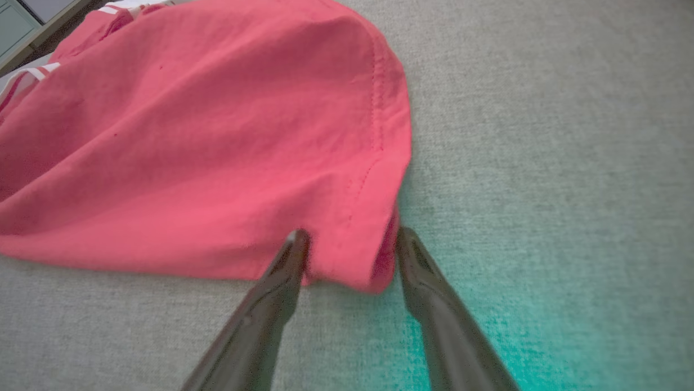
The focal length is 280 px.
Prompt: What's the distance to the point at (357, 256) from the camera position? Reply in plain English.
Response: From the lens, the point at (357, 256) is about 88 millimetres away.

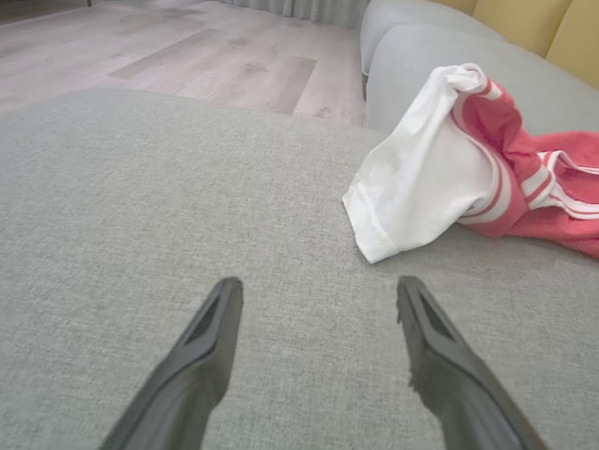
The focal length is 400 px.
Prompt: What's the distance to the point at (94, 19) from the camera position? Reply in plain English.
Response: From the lens, the point at (94, 19) is about 2276 millimetres away.

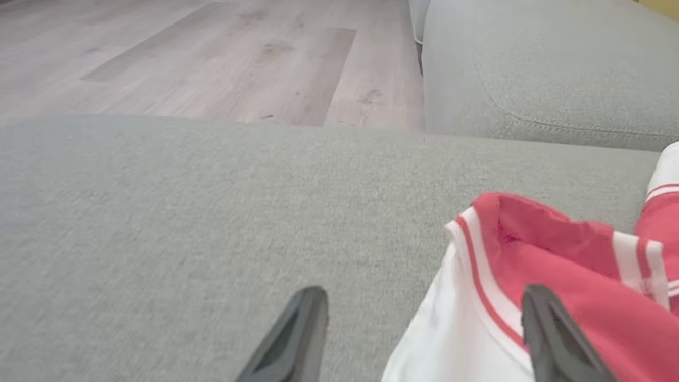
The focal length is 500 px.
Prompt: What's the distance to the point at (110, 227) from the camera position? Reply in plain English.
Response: From the lens, the point at (110, 227) is about 272 millimetres away.

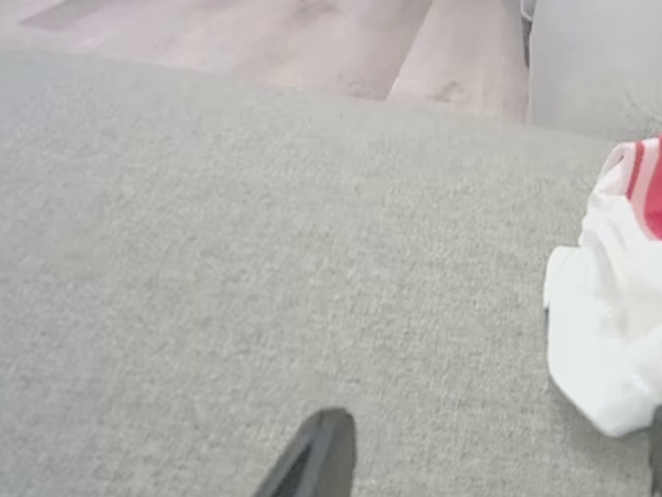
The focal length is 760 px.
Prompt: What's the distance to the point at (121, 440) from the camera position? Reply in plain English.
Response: From the lens, the point at (121, 440) is about 196 millimetres away.

